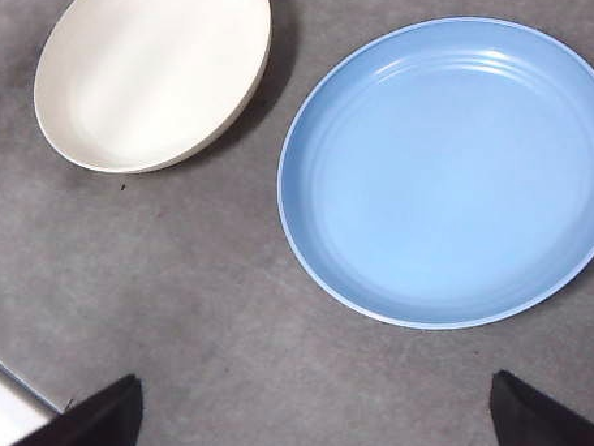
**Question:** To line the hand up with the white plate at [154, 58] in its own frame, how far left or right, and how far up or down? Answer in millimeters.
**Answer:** Left by 128 millimetres and up by 46 millimetres.

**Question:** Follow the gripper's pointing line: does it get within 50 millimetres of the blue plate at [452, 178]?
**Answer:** Nope.

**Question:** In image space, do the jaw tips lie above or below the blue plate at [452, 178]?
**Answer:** Below.

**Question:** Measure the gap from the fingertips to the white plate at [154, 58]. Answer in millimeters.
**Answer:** Roughly 407 millimetres.

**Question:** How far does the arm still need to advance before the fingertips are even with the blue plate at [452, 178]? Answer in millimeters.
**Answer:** Roughly 248 millimetres.

